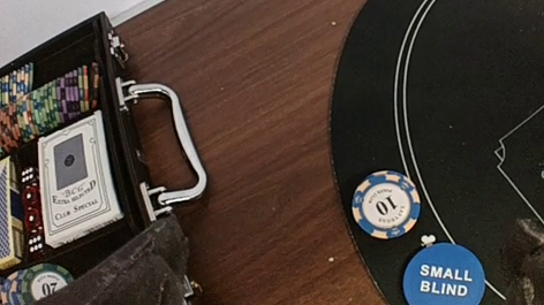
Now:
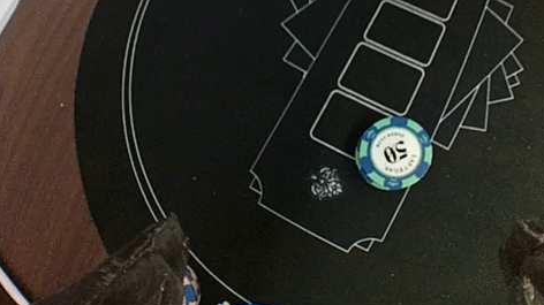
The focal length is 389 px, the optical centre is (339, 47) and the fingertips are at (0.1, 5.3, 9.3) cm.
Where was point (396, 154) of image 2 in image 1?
out of view
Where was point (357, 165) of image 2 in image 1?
out of view
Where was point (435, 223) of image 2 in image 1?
out of view
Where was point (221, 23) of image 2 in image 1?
[503, 31]
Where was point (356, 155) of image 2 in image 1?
out of view
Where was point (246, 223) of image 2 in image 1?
[480, 178]
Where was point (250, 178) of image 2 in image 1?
[497, 146]
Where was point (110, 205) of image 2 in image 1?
[354, 115]
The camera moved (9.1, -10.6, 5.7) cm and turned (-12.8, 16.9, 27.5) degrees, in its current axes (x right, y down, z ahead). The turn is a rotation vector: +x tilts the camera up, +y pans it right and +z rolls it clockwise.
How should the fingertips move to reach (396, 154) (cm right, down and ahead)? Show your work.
Same point in image 1: out of view, so can't triangulate
Depth by eye ≈ 20.4 cm
Right of the camera ≈ 3.1 cm
Down from the camera ≈ 5.8 cm
From the fingertips = (right, down, depth) - fingertips = (3.1, 5.8, 20.4) - (0.1, 5.3, 9.3) = (3.0, 0.5, 11.1) cm
Is that point where the fingertips would close? no
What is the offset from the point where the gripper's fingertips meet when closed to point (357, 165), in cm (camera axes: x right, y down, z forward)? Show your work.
Same point in image 1: out of view, so can't triangulate
Depth by eye ≈ 20.7 cm
Right of the camera ≈ 1.0 cm
Down from the camera ≈ 6.5 cm
From the fingertips = (right, down, depth) - fingertips = (1.0, 6.5, 20.7) - (0.1, 5.3, 9.3) = (0.9, 1.2, 11.4) cm
Is that point where the fingertips would close? no
